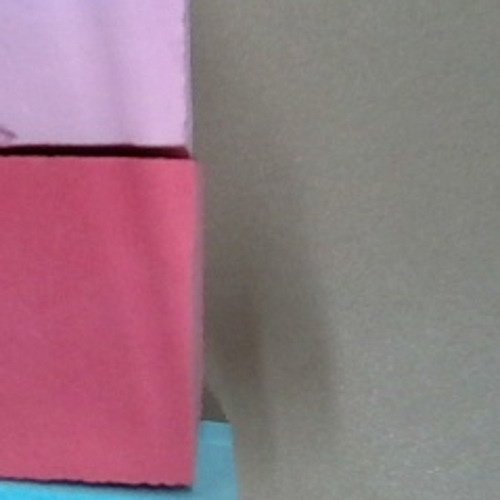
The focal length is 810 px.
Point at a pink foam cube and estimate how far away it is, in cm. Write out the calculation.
Location: (38, 310)
Edges: (34, 157), (34, 478)
Size in pixels = 478 - 157 = 321 px
Actual size: about 5.8 cm
Distance = focal length * actual size / size in pixels = 810 * 5.8 / 321 = 14.6 cm
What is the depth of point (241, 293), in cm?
20.5
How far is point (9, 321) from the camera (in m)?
0.147
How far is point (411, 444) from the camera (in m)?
0.209
